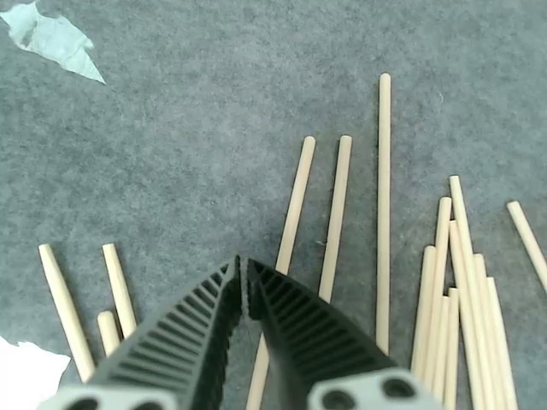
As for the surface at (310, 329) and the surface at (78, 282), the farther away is the surface at (78, 282).
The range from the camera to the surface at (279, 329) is 9.5 cm.
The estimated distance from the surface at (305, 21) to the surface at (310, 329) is 16.4 cm.
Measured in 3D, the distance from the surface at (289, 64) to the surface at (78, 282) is 13.8 cm.
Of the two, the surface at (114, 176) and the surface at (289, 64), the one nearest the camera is the surface at (114, 176).
